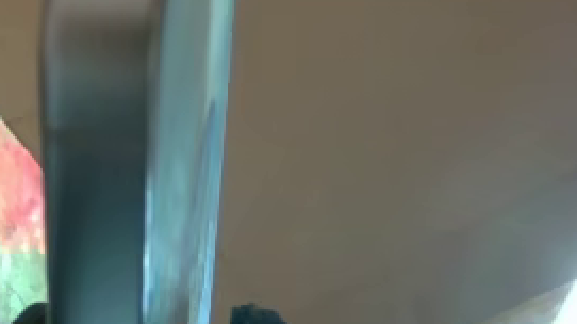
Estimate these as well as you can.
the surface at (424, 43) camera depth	833 mm.
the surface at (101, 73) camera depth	52 mm.
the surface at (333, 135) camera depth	875 mm.
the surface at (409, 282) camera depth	954 mm.
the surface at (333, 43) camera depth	832 mm.
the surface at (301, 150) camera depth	881 mm.
